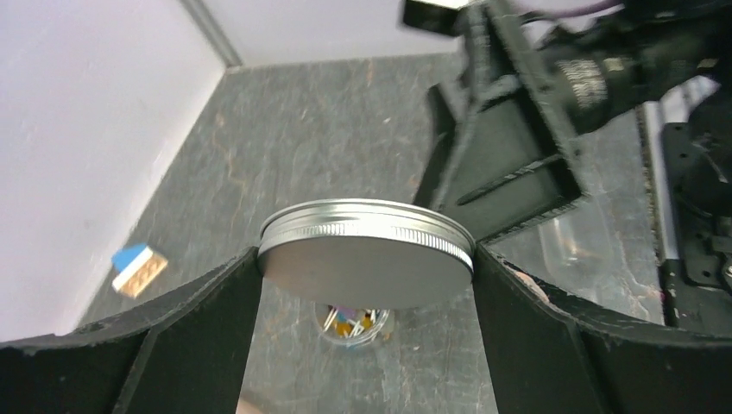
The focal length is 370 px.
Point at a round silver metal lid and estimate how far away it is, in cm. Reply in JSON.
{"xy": [359, 254], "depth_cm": 11.5}
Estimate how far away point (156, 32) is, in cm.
63.0
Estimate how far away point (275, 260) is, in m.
0.123
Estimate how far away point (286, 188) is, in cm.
54.8
